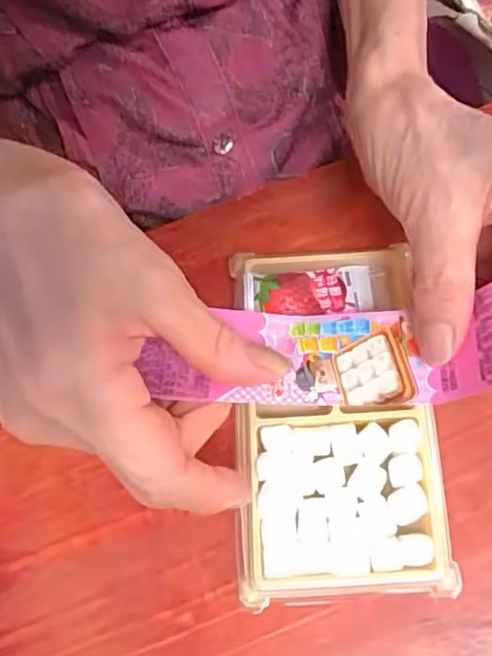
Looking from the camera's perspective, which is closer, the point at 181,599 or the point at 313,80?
the point at 181,599

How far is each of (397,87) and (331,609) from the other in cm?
19.2

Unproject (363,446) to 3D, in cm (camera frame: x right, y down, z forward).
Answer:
(4.5, 4.5, 22.7)

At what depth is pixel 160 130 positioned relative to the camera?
28.6 centimetres

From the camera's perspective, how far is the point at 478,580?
221mm

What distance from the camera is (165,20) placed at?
0.887 feet

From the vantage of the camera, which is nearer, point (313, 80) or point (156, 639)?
point (156, 639)

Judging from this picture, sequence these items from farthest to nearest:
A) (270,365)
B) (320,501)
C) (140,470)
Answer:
(320,501) → (270,365) → (140,470)

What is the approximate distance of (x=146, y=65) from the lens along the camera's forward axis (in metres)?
0.28

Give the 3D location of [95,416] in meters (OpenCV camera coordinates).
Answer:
(-0.040, 0.023, 0.164)

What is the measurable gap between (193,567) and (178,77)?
0.22 metres

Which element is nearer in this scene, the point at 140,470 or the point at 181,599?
the point at 140,470

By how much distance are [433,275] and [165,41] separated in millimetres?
177

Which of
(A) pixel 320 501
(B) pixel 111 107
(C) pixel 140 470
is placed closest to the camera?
(C) pixel 140 470

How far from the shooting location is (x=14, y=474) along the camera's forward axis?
9.79 inches

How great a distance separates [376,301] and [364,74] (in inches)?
3.66

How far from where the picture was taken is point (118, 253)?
7.37 inches

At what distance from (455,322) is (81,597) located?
0.17m

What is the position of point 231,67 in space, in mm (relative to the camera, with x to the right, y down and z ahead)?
(-7, -129, 284)

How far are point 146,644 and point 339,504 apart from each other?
85 mm

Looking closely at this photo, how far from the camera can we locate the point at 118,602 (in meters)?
0.23

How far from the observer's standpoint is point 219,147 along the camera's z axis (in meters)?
0.29

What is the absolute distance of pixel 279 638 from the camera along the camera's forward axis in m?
0.22
